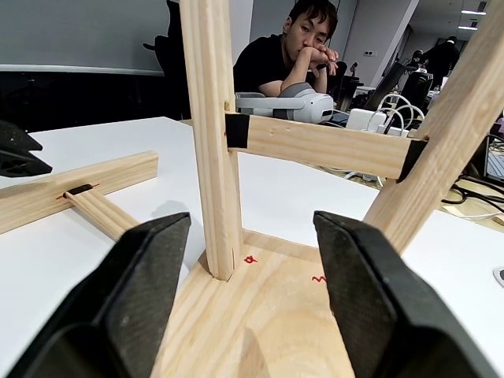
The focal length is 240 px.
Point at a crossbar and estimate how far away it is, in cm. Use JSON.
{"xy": [323, 145], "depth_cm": 14.5}
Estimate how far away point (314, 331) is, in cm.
15.3
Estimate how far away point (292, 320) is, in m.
0.16
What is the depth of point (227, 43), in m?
0.15
